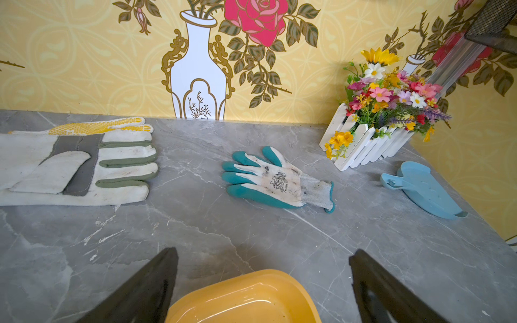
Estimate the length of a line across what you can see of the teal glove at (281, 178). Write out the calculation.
Physical size ≈ 22.3 cm
Edges: (223, 164), (332, 191)
Apparent size = √((332 - 223)² + (191 - 164)²) = 112 px
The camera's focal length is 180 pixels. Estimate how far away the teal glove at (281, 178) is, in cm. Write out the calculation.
Distance = focal length · physical size / apparent size = 180 · 22.3 / 112 = 35.8 cm
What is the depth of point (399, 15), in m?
0.415
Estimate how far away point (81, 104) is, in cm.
41.1
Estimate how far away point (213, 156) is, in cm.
39.0
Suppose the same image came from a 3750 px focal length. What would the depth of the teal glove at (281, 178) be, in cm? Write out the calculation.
Distance = focal length · physical size / apparent size = 3750 · 22.3 / 112 = 746.7 cm
